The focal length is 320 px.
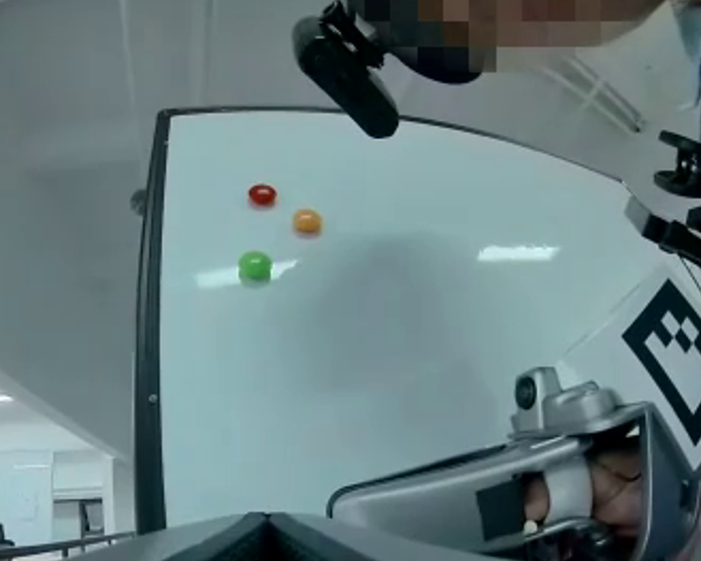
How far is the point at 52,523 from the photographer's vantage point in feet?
7.15

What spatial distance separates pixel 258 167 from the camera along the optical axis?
373mm

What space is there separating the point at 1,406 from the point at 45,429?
29.32 inches

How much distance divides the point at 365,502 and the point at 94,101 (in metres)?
2.44

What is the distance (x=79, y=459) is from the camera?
3.03 meters

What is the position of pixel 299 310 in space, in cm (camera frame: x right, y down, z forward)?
(-4.0, 2.3, 25.7)

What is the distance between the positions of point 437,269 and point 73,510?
563.9 cm

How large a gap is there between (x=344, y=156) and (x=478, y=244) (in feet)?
0.65

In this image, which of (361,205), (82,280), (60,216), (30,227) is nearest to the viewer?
(361,205)

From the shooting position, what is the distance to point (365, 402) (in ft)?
0.73

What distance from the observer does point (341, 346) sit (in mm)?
247

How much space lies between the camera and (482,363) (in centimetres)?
27.7

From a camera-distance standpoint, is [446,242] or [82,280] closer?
[446,242]

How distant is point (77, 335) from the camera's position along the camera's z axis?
2028 mm

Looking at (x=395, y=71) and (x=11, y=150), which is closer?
(x=11, y=150)

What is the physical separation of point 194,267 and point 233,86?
2.33m

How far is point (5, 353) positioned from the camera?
1240 mm

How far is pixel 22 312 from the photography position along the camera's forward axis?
1.44 meters

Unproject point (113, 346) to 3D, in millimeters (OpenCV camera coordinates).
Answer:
(-2265, 556, 2513)

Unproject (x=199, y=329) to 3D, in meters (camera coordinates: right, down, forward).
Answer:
(-0.112, 0.034, 0.221)

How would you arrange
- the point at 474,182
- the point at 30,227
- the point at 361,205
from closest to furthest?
1. the point at 361,205
2. the point at 474,182
3. the point at 30,227

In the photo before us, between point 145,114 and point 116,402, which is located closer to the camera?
point 145,114

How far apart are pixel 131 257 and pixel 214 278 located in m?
2.63
